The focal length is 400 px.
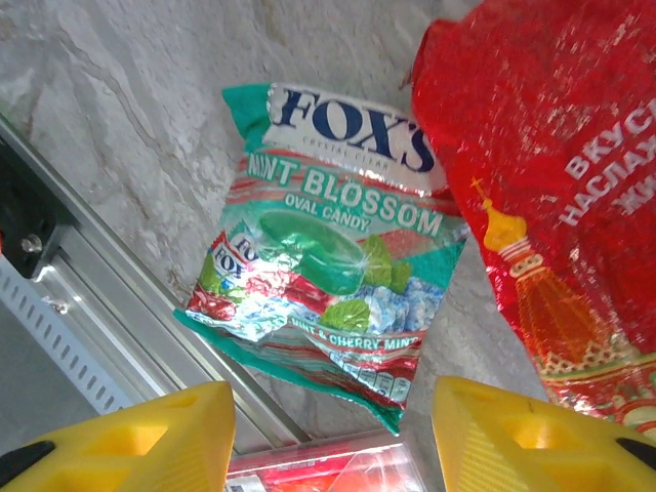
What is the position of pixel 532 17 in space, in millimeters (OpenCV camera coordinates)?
(66, -74, 129)

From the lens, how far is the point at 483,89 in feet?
0.453

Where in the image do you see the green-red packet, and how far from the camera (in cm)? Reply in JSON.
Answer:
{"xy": [323, 251], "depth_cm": 17.1}

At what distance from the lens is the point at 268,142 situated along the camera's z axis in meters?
0.174

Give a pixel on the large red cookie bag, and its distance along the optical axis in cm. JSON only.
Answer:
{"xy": [554, 185], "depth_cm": 13.7}

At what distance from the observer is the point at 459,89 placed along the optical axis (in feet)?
0.468

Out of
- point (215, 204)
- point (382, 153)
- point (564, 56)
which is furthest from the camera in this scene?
point (215, 204)

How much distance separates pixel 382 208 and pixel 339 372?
0.088 metres

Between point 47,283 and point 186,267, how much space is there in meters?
0.138

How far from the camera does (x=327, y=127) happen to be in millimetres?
171

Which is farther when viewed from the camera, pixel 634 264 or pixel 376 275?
pixel 376 275

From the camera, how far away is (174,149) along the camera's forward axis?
24.0 centimetres

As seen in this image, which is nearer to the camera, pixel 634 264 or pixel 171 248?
pixel 634 264

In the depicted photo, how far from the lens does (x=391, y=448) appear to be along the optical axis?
0.211 m

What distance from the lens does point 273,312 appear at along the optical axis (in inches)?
7.85

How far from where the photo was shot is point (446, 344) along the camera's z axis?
0.667 ft

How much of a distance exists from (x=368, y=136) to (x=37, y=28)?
0.247 m

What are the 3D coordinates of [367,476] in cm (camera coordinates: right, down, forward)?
(2.1, 12.6, 21.8)

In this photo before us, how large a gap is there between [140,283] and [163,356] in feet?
0.175
